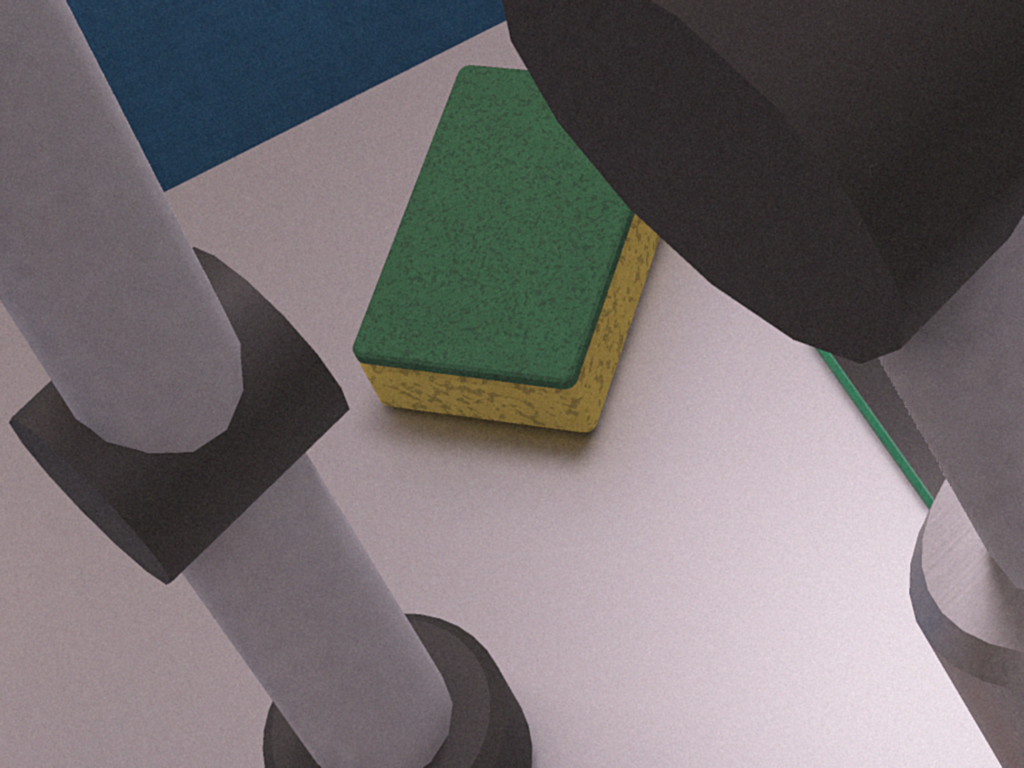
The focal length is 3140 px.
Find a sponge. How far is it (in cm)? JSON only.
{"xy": [505, 269], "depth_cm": 96.7}
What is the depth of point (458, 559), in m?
0.952
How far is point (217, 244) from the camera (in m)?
1.044
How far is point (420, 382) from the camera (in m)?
0.967
